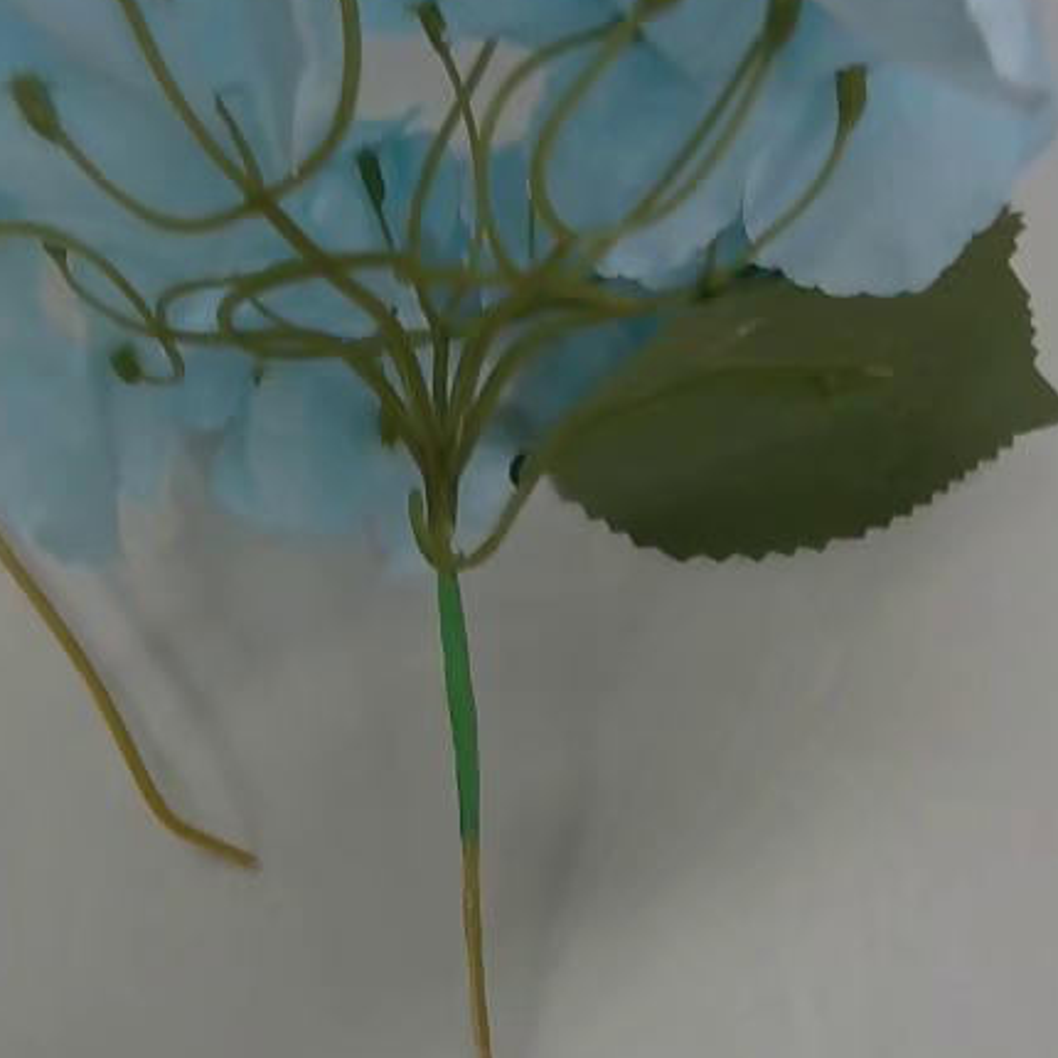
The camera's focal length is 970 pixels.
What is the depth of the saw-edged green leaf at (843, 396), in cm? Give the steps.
Real size ≈ 9.7 cm
Edge pixels: (550, 475), (1033, 345)
Size in pixels = √((1033 − 550)² + (475 − 345)²) = 500 px
Distance from the camera = focal length × real size / size in pixels = 970 × 9.7 / 500 = 18.8 cm
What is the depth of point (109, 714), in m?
0.20
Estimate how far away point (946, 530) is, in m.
0.19
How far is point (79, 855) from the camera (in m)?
0.20
